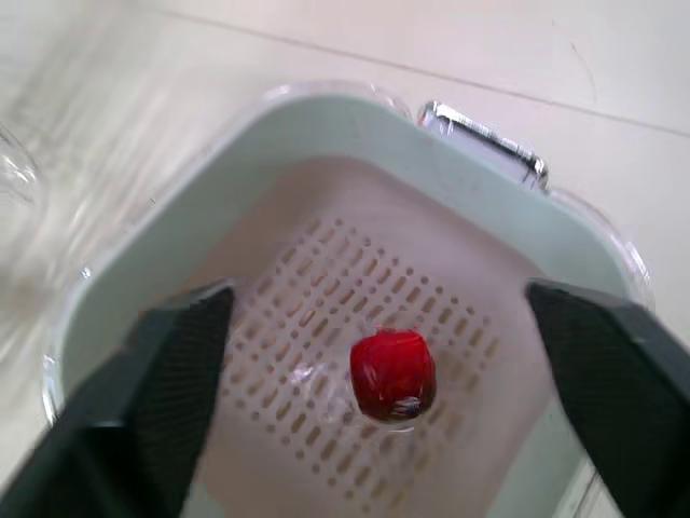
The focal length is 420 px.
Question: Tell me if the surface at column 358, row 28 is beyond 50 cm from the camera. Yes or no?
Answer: No

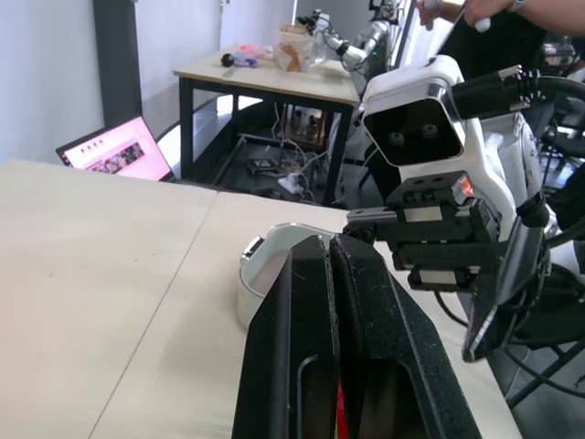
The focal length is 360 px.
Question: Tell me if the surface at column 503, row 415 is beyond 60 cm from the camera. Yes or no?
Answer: No

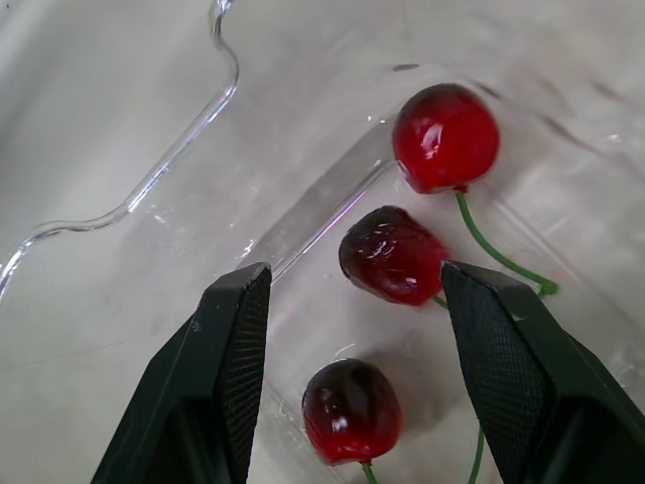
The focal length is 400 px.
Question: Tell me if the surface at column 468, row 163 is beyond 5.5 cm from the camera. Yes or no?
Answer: Yes

